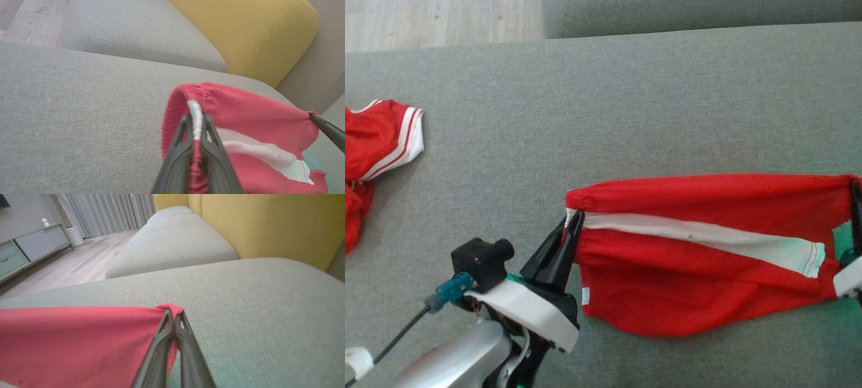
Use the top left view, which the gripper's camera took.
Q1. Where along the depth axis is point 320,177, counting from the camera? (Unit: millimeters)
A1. 267 mm

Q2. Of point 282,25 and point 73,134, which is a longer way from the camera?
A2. Point 282,25

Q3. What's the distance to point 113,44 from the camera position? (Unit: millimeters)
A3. 520 mm

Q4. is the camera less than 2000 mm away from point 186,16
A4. Yes

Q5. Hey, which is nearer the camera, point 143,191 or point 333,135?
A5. Point 143,191

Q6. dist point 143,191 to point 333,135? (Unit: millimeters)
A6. 295 mm

